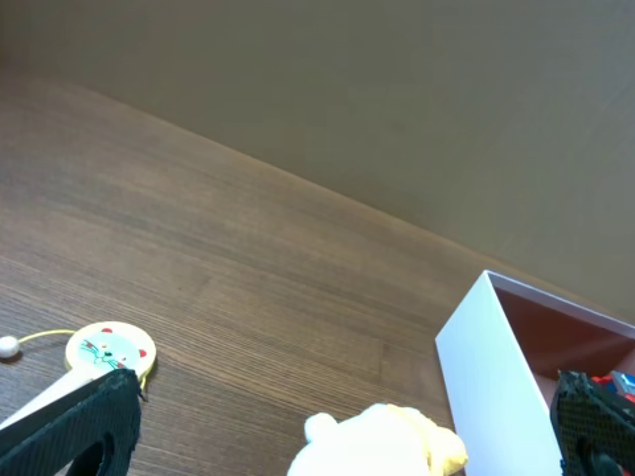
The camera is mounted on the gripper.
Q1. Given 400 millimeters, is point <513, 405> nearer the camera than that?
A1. yep

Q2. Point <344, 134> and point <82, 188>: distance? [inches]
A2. 12.6 inches

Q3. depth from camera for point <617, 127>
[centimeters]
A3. 53.1 centimeters

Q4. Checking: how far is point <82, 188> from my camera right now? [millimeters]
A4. 416 millimeters

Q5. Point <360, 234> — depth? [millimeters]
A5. 540 millimeters

